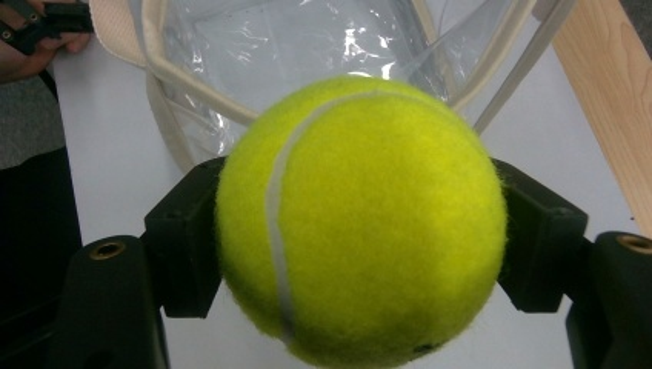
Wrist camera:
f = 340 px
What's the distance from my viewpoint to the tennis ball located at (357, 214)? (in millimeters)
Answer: 62 mm.
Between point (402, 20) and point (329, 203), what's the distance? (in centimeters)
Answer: 33.3 cm.
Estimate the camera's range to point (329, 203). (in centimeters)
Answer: 6.2 cm.
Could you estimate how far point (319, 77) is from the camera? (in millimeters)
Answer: 334 mm.
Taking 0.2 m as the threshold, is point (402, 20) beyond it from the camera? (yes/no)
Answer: Yes.
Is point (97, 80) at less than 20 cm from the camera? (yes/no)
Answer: No.
